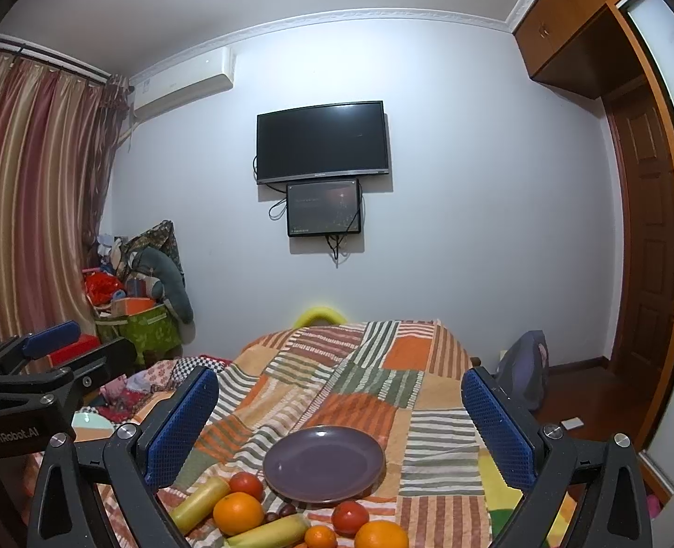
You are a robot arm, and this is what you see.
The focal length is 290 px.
### In terms of distance from the camera, by what margin does the point at [345, 57] exceed the point at [447, 483], in m? Tell me briefly.
It's 1.09 m deeper.

### From where this photo was taken, how far away is the point at [202, 171], in m? Tell me briefly.
Close to 1.61 m.

### Could you work out the distance between the point at [288, 86] and the point at [179, 101], in m? Tell me briefly.
I'd say 0.83 m.

### I want to know how far the point at [240, 242] is from the point at [202, 171]. Use m. Tell me briefly.
The distance is about 0.55 m.

